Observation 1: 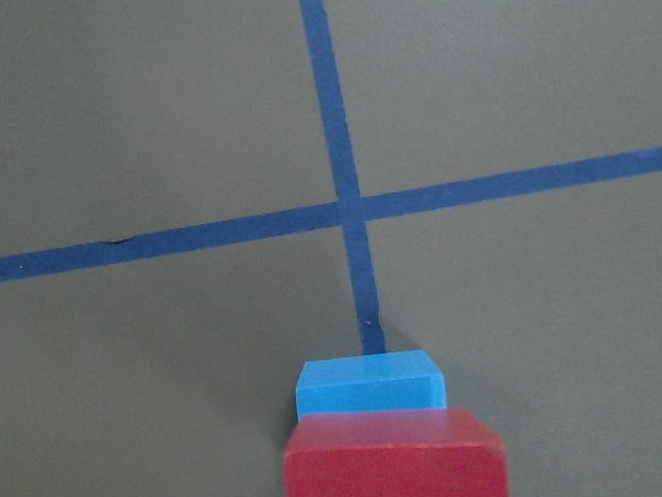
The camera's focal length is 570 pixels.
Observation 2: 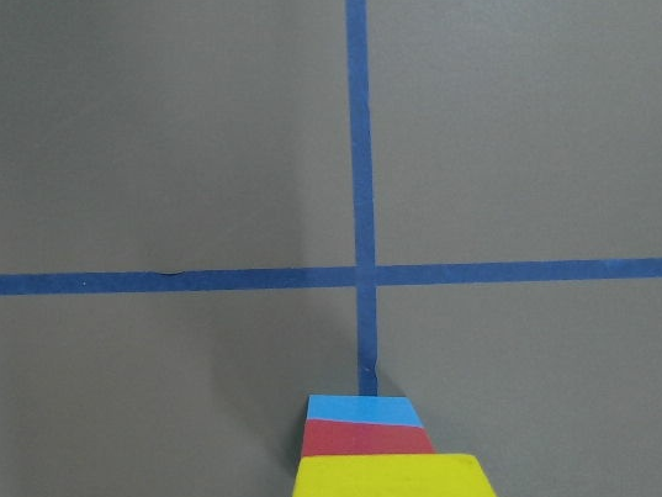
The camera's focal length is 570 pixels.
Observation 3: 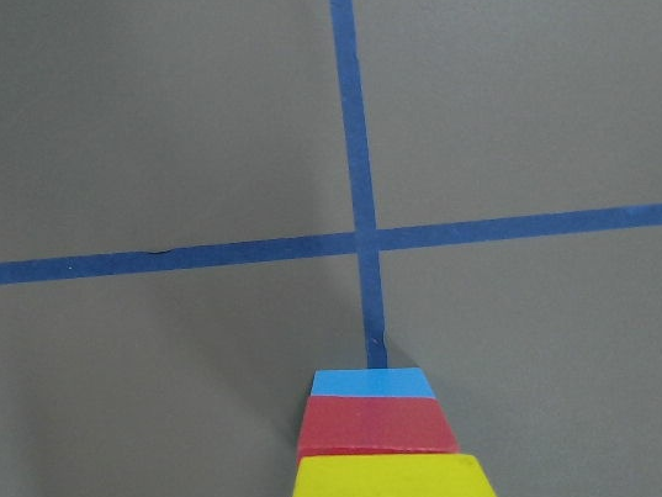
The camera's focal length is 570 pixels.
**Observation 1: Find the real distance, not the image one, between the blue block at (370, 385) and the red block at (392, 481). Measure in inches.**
2.5in.

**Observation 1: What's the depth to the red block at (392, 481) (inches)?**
4.9in.

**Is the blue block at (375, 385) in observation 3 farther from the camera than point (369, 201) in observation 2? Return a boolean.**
False

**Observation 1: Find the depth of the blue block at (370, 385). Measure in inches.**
7.4in.

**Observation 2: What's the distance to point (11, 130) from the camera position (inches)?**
11.1in.

